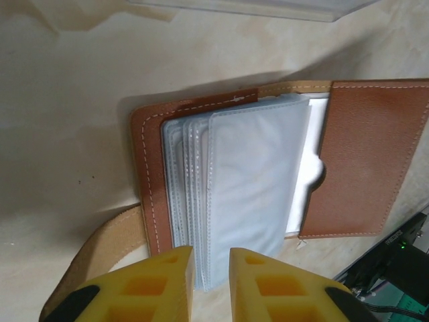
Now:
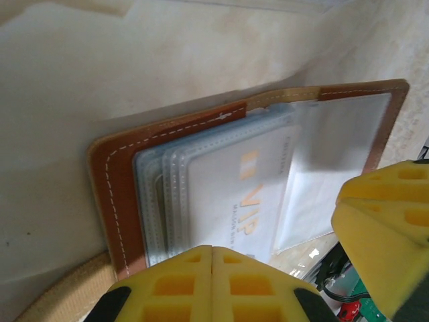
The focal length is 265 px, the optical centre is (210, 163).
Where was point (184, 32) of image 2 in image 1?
[212, 34]
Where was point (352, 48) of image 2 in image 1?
[367, 53]
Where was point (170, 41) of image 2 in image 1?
[202, 41]
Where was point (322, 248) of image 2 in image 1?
[347, 255]
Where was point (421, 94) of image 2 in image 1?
out of view
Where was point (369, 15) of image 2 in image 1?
[383, 24]
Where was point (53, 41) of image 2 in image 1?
[123, 37]
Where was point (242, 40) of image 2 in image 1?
[259, 42]
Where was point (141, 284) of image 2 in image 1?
on the gripper
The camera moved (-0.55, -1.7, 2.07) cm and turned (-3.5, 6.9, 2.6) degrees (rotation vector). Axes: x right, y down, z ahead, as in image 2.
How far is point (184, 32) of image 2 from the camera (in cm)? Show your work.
Match in image 1: (212, 34)
Lens distortion: small
Without the rotation = (212, 34) rotated by (3.5, -6.9, -2.6) degrees = (173, 13)
Disparity in y = 13 − 32 = -19 px
Pixels from centre = 13 − 163 = -150 px
Depth = (focal length × move down − pixels from centre × move ahead) ÷ disparity = (265 × (-1.7) − (-150) × 2.07) ÷ (-19) = (-450.5 − (-310.5)) ÷ (-19) = -140 ÷ (-19) = 7.4 cm
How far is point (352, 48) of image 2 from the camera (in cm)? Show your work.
Match in image 1: (367, 53)
Lens distortion: small
Without the rotation = (367, 53) rotated by (3.5, -6.9, -2.6) degrees = (325, 35)
Disparity in x = 325 − 352 = -27 px
Pixels from centre = 325 − 210 = 115 px
Depth = (focal length × move right − pixels from centre × move ahead) ÷ disparity = (265 × (-0.55) − 115 × 2.07) ÷ (-27) = (-145.75 − 238.05) ÷ (-27) = -383.8 ÷ (-27) = 14.2 cm
